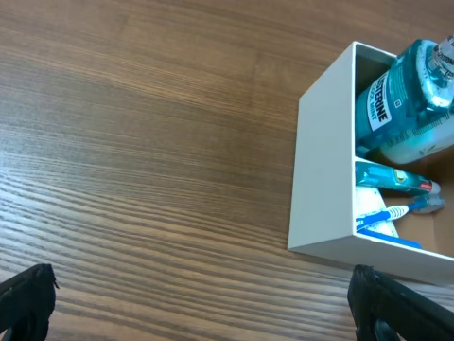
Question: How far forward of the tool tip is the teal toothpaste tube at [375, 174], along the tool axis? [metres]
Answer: 0.211 metres.

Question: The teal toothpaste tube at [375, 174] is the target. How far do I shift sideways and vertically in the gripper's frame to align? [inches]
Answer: 7.0 inches to the right / 2.7 inches down.

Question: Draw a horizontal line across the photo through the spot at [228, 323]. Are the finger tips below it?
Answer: No.

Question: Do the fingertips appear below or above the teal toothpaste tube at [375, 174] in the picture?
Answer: Below.

